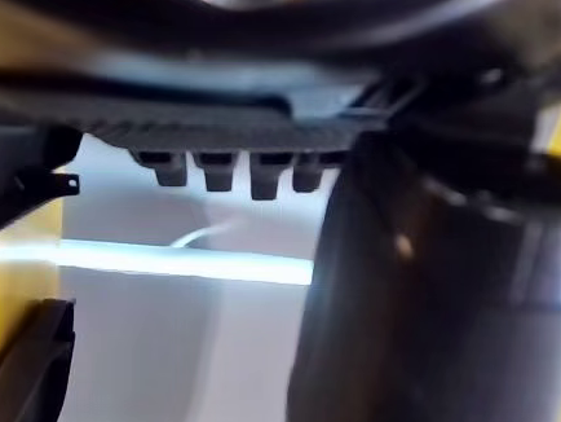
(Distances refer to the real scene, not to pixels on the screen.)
Q1. dist the spot at (371, 52) to the spot at (199, 357)? No need to be exact.
A1. 683 mm

Q2. What's the range from the camera to the spot at (494, 82)? No need to be exact.
A2. 56 mm

Q3. What depth does the camera see the spot at (8, 145) at? No need to be exact.
A3. 187 mm

Q4. Which is the more faraway one, the spot at (199, 357) or the spot at (234, 126)?
A4. the spot at (199, 357)

Q5. What's the z-distance of the spot at (371, 52) from the camera? No need to be exact.
A5. 50 mm

